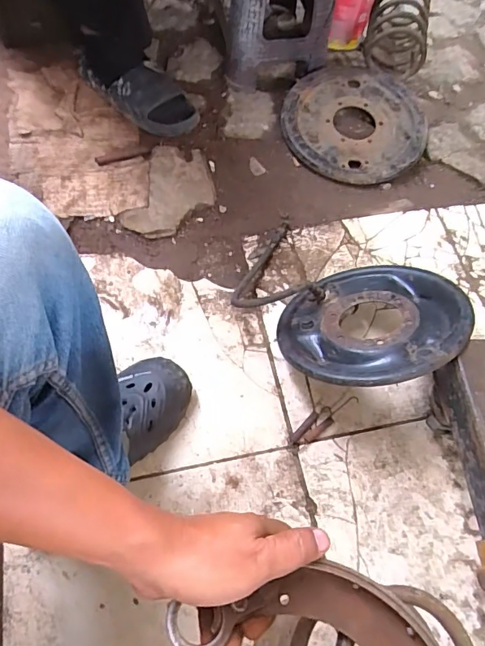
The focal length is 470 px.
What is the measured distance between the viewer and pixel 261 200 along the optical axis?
904 millimetres

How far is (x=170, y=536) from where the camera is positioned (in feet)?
0.919

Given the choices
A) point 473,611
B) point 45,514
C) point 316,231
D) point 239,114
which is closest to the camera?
point 45,514

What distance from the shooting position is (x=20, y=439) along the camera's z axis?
263mm

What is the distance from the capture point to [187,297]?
793 mm

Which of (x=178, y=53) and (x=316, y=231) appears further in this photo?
(x=178, y=53)

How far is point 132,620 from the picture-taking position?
0.569 meters

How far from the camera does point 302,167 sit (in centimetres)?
94.0

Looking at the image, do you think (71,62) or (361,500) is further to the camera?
(71,62)

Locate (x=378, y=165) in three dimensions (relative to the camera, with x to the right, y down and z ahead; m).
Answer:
(0.275, -0.316, 0.935)

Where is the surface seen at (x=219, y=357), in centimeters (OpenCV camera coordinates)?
(-3.6, 5.5, 74.5)

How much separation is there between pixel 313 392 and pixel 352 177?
1.495 feet

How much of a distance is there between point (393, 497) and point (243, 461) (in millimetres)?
219

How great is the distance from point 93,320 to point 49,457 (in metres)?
0.163

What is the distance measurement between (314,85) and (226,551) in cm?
97.7

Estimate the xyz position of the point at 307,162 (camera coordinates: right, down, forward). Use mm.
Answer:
(131, -321, 932)

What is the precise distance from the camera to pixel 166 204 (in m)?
0.860

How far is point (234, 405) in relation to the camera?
70.7 centimetres

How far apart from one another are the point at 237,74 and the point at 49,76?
0.381 meters

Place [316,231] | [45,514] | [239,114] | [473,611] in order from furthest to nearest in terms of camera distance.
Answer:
[239,114]
[316,231]
[473,611]
[45,514]

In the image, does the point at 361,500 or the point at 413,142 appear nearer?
the point at 361,500

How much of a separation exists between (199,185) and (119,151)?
0.178m

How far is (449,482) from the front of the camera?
2.185 ft
